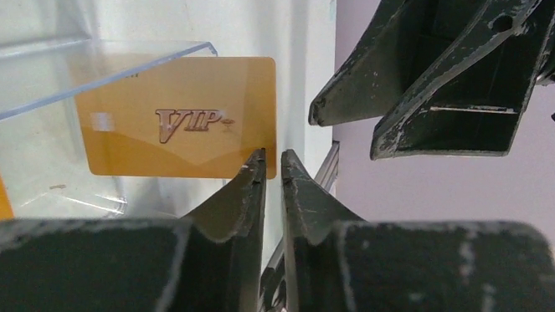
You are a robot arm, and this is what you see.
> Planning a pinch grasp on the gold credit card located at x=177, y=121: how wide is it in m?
0.051
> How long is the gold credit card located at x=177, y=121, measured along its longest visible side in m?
0.084
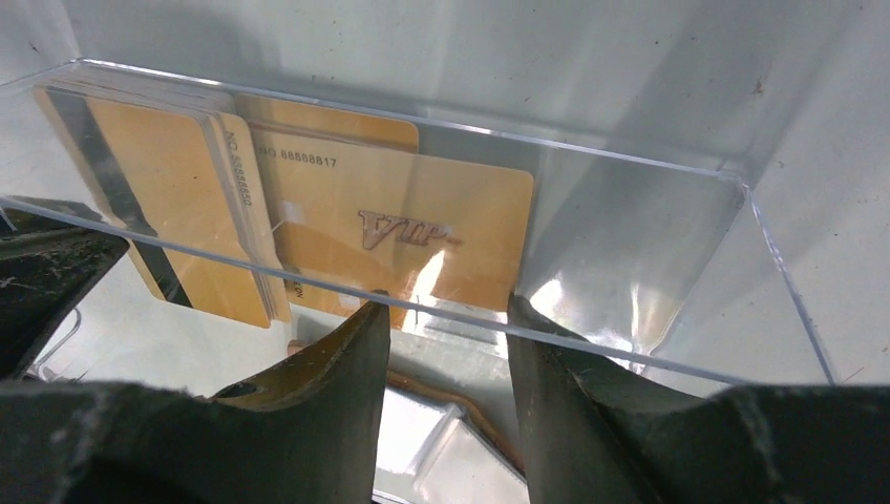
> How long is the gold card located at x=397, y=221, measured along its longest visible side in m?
0.080
